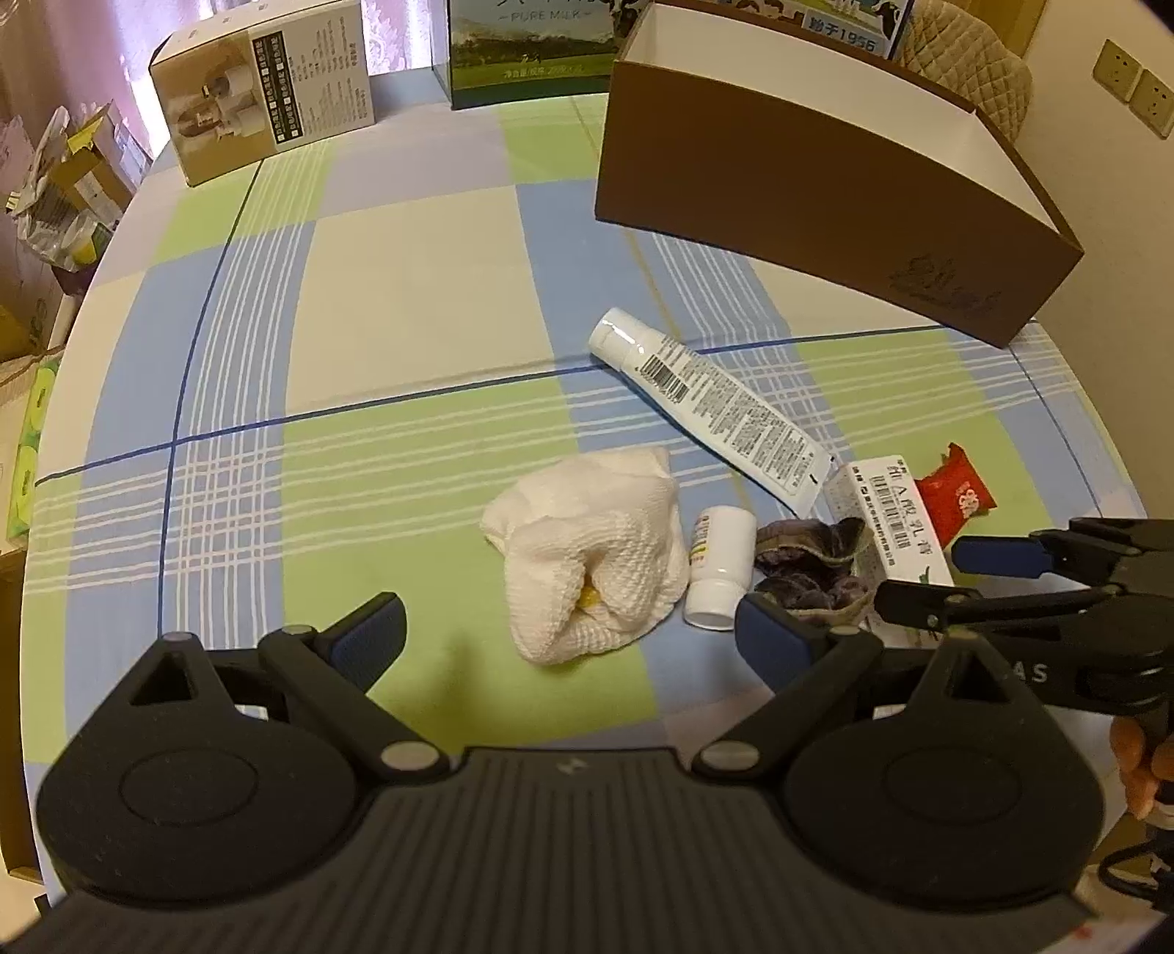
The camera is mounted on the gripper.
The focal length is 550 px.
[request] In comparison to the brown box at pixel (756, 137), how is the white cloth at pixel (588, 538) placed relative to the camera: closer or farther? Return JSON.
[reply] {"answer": "closer"}
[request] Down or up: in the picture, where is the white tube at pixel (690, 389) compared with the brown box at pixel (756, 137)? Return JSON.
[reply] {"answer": "down"}
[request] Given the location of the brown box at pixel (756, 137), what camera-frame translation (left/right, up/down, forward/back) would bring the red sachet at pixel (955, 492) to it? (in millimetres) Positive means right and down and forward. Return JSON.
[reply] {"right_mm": -97, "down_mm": -201, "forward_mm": 20}
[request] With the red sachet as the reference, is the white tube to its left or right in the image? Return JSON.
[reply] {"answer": "left"}
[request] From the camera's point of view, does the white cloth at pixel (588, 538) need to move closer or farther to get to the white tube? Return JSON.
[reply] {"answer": "farther"}
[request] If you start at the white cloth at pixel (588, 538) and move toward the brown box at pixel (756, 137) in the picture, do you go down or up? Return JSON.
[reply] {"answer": "up"}
